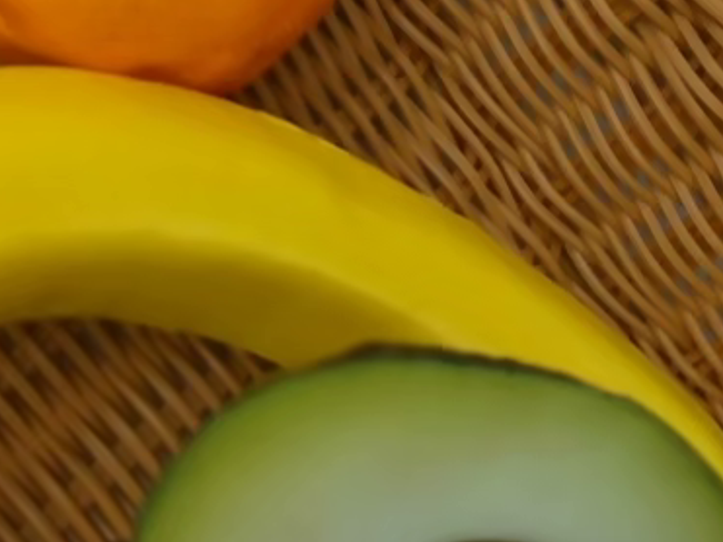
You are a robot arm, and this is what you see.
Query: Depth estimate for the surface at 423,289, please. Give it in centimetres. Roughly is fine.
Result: 18 cm
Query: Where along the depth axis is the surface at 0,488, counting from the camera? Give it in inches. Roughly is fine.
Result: 9 in
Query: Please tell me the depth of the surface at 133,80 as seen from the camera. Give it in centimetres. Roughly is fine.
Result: 18 cm
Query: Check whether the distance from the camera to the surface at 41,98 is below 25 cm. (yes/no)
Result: yes
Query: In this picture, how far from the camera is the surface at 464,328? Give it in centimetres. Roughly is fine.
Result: 18 cm
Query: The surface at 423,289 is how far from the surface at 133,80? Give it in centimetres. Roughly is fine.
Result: 5 cm
